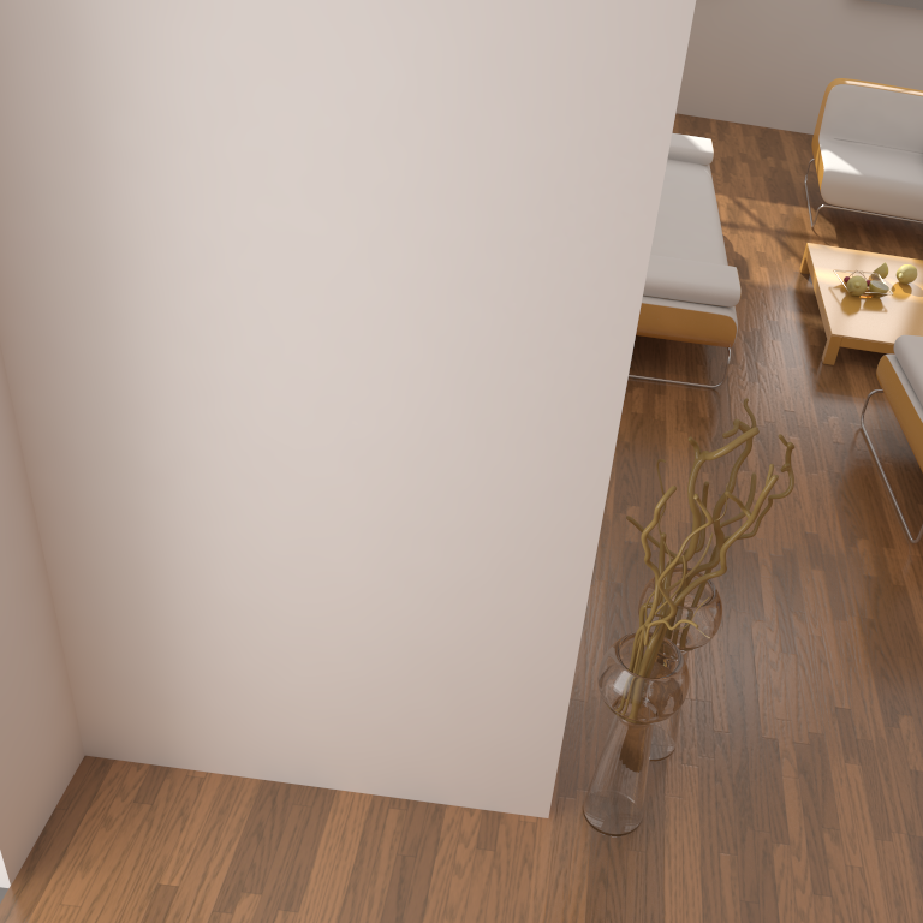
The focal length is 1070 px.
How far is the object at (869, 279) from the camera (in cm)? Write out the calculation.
Edge pixels: (840, 285), (891, 286)
Actual size ≈ 24.0 cm
Apparent size = √((891 − 840)² + (286 − 285)²) = 51 px
Distance from the camera = focal length × actual size / apparent size = 1070 × 24.0 / 51 = 503.5 cm
